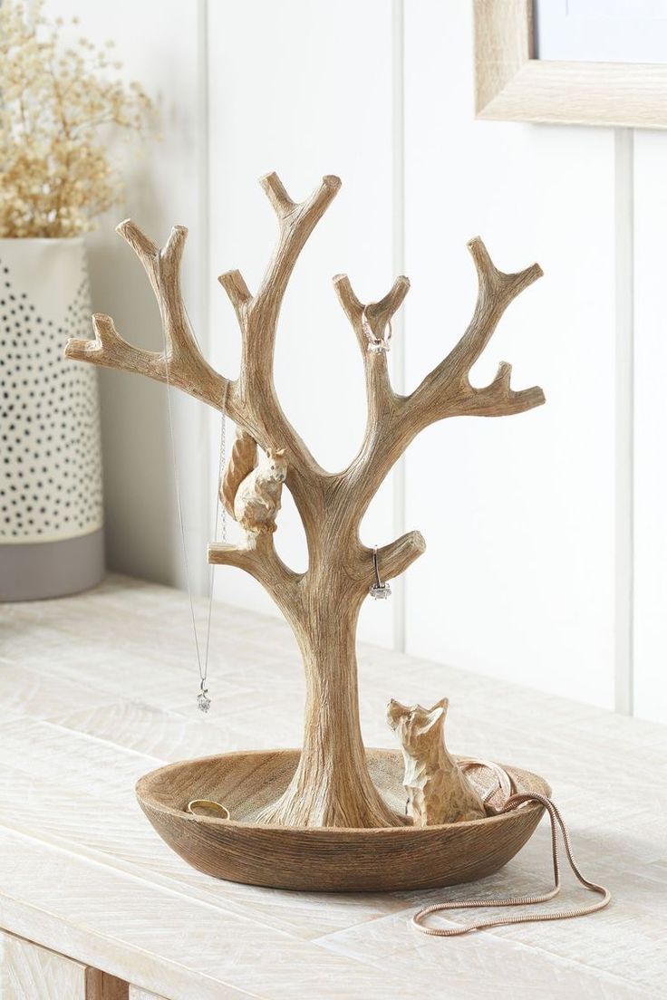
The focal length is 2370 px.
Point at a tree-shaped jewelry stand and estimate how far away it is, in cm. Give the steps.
Pixel: (326, 599)
Endpoints: (271, 174), (331, 884)
Span in pixels = sqrt((331 - 271)^2 + (884 - 174)^2) = 713 px
True span: about 28.8 cm
Distance = focal length * true span / span in pixels = 2370 * 28.8 / 713 = 95.7 cm
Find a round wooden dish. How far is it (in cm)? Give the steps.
Pixel: (323, 843)
Endpoints: (143, 810), (518, 849)
Span in pixels = sqrt((518 - 143)^2 + (849 - 810)^2) = 377 px
True span: about 15.1 cm
Distance = focal length * true span / span in pixels = 2370 * 15.1 / 377 = 94.9 cm
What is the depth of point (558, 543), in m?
1.302
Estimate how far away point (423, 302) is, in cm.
136.8
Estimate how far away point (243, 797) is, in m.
1.015
